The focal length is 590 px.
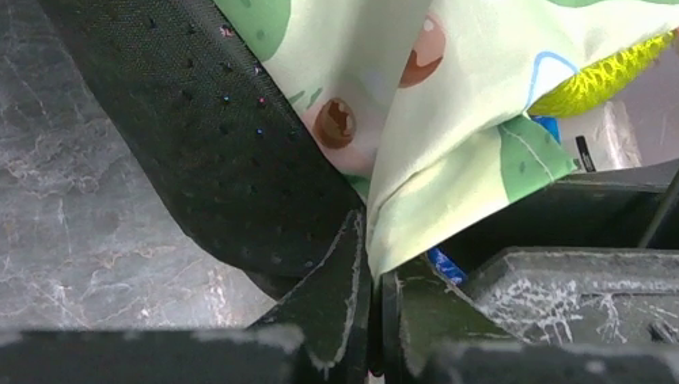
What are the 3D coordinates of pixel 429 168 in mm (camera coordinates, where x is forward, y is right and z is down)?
(121, 19, -5)

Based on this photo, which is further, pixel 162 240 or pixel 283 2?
pixel 162 240

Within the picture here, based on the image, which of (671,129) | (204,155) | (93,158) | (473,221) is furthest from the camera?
(671,129)

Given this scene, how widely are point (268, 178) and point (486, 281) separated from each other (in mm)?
81

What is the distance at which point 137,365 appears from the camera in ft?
0.112

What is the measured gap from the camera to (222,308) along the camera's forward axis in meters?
0.388

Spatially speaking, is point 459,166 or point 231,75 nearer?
point 459,166

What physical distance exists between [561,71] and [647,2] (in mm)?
27

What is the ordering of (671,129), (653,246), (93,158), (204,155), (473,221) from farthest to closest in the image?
(671,129), (93,158), (204,155), (653,246), (473,221)

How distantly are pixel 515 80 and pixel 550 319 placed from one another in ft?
0.158

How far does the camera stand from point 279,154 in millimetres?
161

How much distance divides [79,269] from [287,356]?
326 millimetres

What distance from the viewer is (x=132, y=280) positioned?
1.147 feet

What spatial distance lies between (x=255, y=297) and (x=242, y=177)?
25.6cm

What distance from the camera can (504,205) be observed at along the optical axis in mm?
117

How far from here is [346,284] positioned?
9.6 cm

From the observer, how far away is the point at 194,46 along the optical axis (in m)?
0.154

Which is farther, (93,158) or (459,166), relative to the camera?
(93,158)

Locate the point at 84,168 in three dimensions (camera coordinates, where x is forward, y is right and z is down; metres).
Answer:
(0.340, -0.142, -0.014)

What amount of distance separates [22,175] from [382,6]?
0.249 meters

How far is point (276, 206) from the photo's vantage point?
167mm

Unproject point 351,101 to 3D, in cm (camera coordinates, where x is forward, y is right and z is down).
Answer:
(15.3, 0.3, -2.4)

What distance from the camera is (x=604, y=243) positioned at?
0.140m
